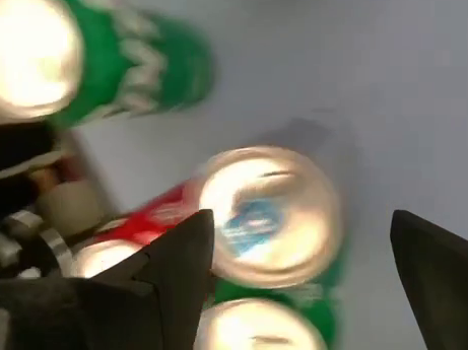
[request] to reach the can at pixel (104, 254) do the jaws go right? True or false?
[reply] False.
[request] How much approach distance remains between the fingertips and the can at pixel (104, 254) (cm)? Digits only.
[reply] 3.1
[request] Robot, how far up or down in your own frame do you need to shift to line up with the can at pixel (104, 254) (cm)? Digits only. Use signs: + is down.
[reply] 3.4
